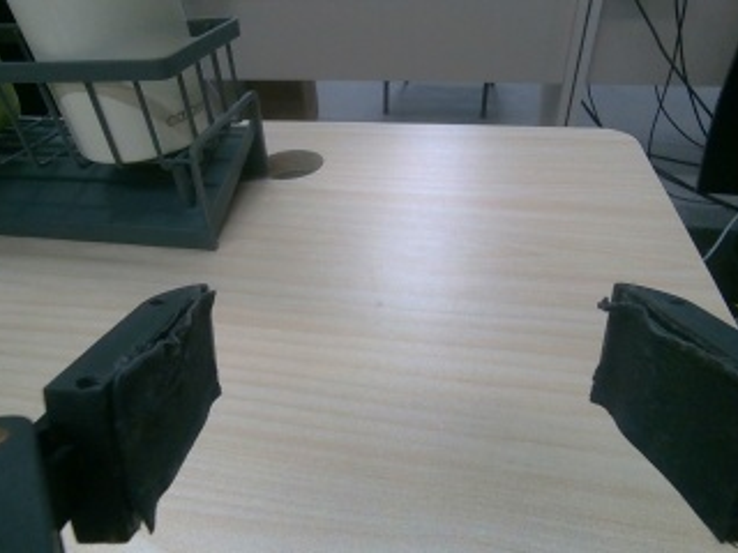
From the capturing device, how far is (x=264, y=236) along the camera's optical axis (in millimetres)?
293

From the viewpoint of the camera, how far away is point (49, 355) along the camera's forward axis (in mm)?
224

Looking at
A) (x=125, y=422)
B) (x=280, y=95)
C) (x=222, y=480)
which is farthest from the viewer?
(x=280, y=95)

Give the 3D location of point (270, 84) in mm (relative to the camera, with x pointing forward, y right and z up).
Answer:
(1958, -385, 756)

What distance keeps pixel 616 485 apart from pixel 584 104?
1.859 m

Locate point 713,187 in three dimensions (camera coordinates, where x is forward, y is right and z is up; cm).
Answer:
(122.1, 83.7, 21.6)

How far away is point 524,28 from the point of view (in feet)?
4.489

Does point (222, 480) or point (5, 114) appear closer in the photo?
point (222, 480)

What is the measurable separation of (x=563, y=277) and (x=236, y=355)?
0.162 meters

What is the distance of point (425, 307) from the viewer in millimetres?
238

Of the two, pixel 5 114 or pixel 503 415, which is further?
pixel 5 114

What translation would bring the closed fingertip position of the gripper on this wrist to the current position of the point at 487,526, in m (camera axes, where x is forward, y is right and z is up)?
(0.044, 0.030, -0.072)

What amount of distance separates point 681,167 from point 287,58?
4.384 feet

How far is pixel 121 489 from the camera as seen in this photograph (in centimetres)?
6.5

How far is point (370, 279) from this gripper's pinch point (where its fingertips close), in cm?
14.4

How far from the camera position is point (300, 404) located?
196 millimetres

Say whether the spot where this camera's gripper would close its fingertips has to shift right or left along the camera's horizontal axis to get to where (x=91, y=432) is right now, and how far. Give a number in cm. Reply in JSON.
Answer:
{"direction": "left", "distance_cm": 4.2}

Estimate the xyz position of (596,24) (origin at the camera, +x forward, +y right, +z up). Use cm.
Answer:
(130.2, 59.0, 65.6)

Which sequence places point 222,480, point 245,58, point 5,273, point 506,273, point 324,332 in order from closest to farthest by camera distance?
point 222,480
point 324,332
point 506,273
point 5,273
point 245,58

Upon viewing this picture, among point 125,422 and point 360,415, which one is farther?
point 360,415

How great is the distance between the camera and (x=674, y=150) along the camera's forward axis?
1707 mm

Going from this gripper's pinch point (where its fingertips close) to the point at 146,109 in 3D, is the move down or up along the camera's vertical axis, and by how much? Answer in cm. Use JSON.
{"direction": "up", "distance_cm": 8.9}

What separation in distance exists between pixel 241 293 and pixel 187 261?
0.047 m

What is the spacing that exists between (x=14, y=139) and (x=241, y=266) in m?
0.200

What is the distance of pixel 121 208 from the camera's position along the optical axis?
29.2cm

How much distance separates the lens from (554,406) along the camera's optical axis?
0.191 meters

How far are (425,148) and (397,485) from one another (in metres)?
0.270
